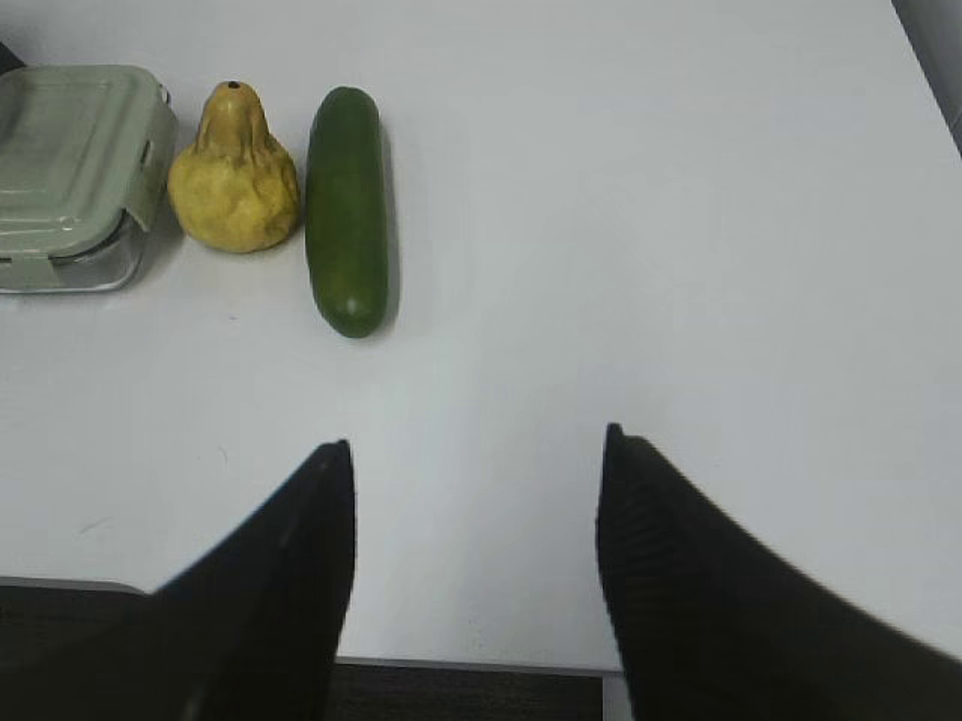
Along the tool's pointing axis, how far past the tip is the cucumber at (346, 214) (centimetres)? 28.4 cm
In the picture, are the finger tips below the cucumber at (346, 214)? Yes
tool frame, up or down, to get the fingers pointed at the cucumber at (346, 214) Down
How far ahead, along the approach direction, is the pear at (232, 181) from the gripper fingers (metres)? 0.283 m
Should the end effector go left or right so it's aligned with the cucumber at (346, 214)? Left
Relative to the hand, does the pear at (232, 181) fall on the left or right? Left
